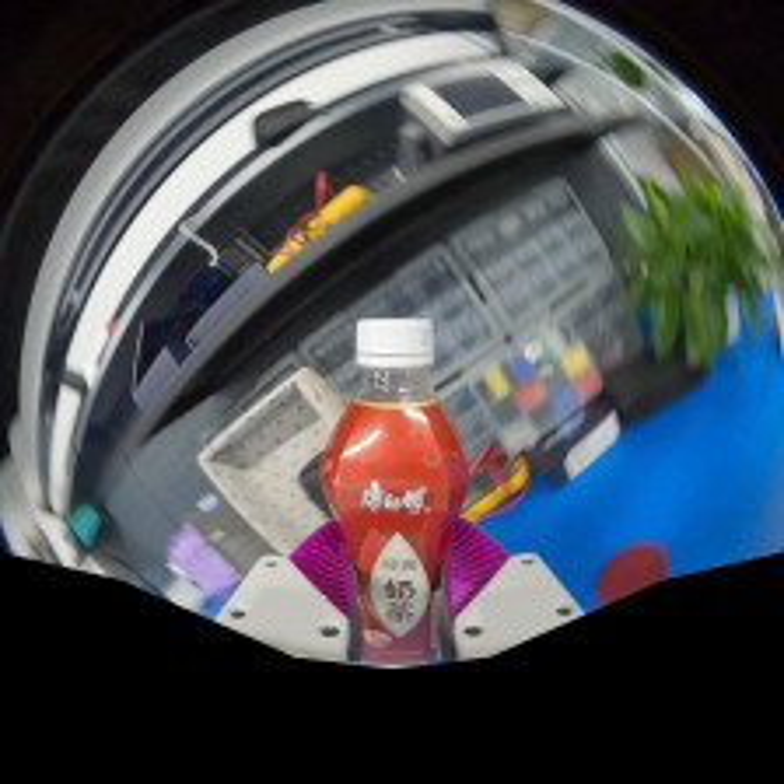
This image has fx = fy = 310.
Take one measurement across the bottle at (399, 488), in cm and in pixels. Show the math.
Physical size: about 5.0 cm
Edges: (330, 505), (466, 472)
Apparent size = sqrt((466 - 330)^2 + (505 - 472)^2) = 140 px
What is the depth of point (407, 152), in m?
0.32
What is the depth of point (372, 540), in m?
0.10
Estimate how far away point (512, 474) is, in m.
0.44
